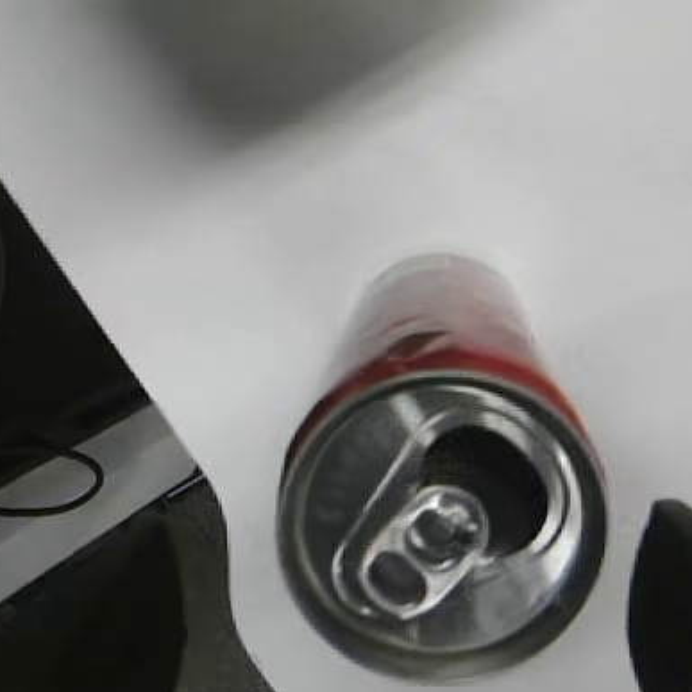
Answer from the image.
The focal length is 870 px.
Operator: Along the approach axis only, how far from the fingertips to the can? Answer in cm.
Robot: Something like 2.2 cm.
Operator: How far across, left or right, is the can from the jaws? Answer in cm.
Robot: About 0.5 cm to the right, I think.
